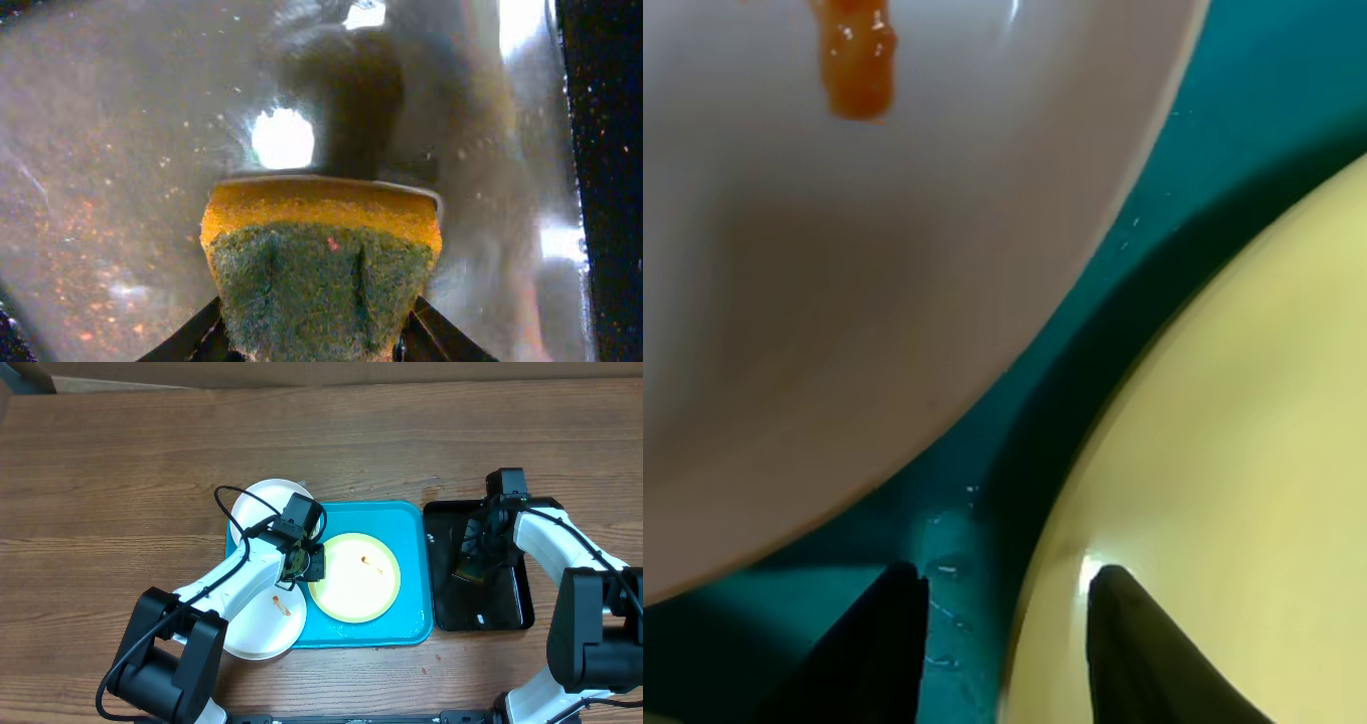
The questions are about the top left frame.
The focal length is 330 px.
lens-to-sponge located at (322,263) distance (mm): 69
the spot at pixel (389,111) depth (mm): 80
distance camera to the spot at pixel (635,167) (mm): 66
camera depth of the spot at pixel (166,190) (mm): 89
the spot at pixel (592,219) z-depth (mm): 78
